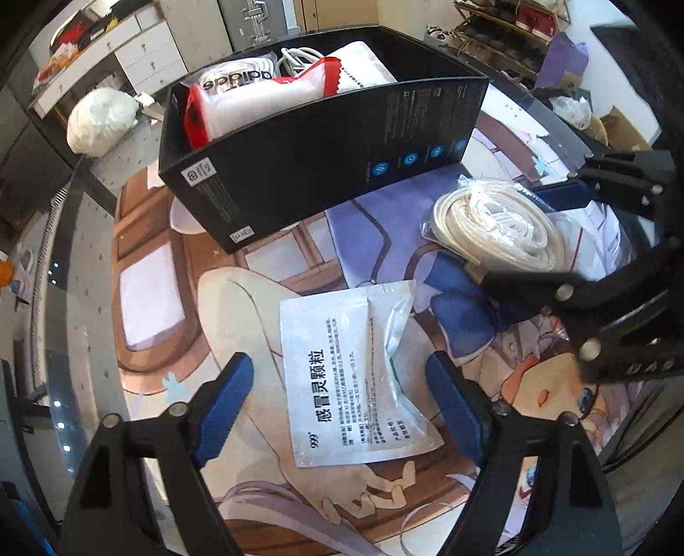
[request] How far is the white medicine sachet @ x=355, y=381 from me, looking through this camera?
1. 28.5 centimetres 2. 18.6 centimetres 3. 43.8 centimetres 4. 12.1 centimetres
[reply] 4. 12.1 centimetres
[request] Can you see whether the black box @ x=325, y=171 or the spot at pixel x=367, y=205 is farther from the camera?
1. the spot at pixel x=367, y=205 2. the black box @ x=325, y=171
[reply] 1. the spot at pixel x=367, y=205
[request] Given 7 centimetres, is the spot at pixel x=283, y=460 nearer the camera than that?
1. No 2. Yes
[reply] 1. No
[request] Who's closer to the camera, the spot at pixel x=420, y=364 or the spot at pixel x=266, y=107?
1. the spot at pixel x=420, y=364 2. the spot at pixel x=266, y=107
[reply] 2. the spot at pixel x=266, y=107
